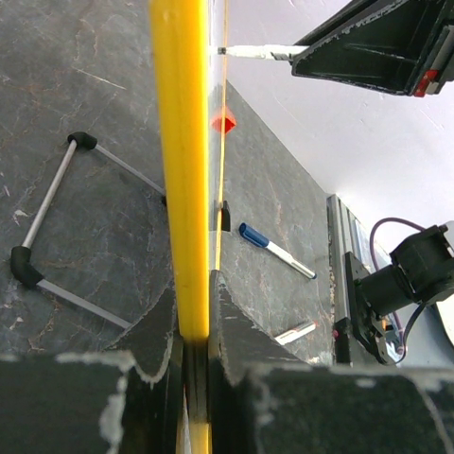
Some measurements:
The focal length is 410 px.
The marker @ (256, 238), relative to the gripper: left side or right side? right
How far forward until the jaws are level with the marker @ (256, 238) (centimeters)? 20.8
